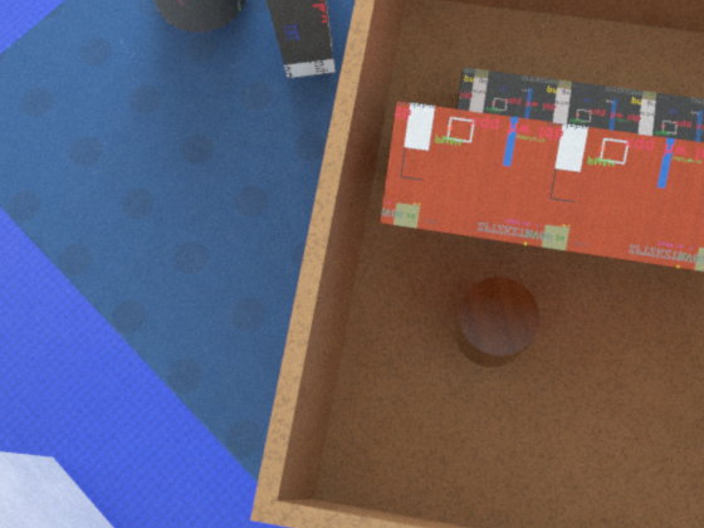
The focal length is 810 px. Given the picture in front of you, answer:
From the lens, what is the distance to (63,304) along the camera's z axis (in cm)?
145.9

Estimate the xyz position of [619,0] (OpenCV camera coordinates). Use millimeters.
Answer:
(194, -191, 582)

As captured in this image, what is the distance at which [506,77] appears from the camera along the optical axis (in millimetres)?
554

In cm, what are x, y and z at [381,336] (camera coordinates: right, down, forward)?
(2.0, 5.0, 55.2)

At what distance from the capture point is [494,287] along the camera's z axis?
50.8 centimetres

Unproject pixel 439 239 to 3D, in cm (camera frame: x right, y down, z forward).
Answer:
(6.2, -1.7, 56.9)

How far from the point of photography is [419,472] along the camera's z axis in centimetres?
52.6

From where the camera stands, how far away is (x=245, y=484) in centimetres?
135.4

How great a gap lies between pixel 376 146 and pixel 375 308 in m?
0.114

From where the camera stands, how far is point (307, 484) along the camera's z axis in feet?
1.545

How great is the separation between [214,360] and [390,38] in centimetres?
25.1

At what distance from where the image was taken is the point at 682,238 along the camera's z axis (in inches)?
15.52

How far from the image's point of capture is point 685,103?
1.773 feet

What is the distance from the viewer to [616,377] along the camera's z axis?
53.5 cm
